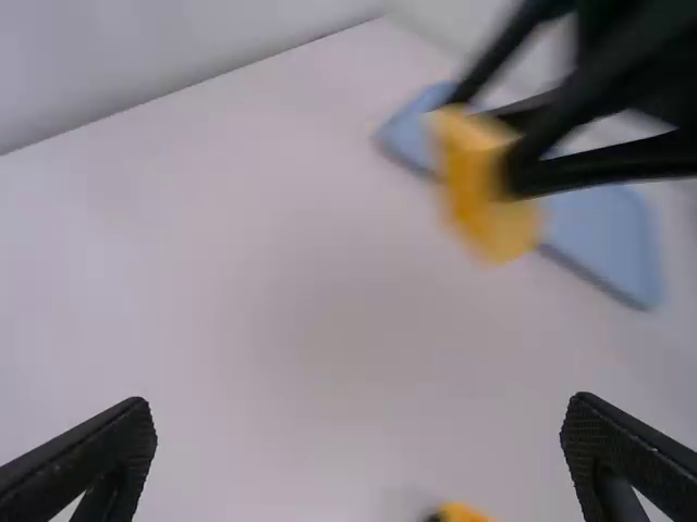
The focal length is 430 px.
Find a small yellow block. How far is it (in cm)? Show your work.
Location: (502, 225)
Endpoints: (465, 115), (509, 260)
Apparent size = sqrt((509 - 465)^2 + (260 - 115)^2) = 152 px
Real size ≈ 4.8 cm
Distance = focal length * real size / apparent size = 430 * 4.8 / 152 = 13.6 cm
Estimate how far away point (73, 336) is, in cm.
25.0
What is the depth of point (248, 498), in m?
0.228
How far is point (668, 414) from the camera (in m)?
0.395
